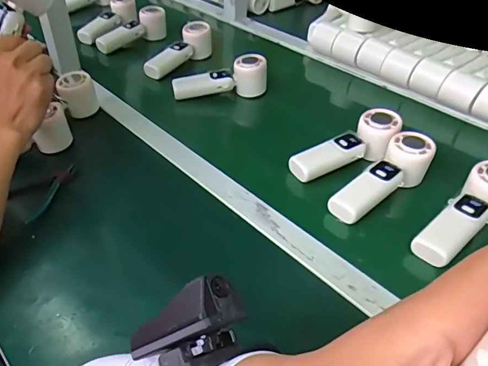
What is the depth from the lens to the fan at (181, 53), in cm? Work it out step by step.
Edge pixels: (143, 64), (211, 34)
Physical span across the line of sight ≈ 14.4 cm
Span in pixels = √((211 − 143)² + (64 − 34)²) = 74 px
Focal length ≈ 410 px
Distance from the camera = focal length × physical span / span in pixels = 410 × 14.4 / 74 = 79.8 cm
